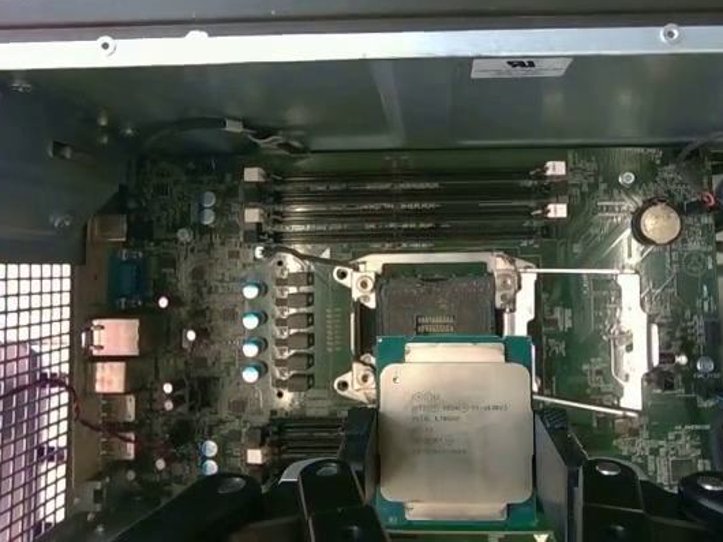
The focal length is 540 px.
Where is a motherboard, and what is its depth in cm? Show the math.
Position in the image: (265, 269)
Endpoints: (138, 324), (718, 316)
Apparent span = √((718 − 138)² + (324 − 316)²) = 580 px
Real span ≈ 28.4 cm
Distance = focal length × real span / apparent span = 540 × 28.4 / 580 = 26.4 cm
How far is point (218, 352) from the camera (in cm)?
27.5
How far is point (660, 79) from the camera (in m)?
0.175
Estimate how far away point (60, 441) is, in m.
0.238
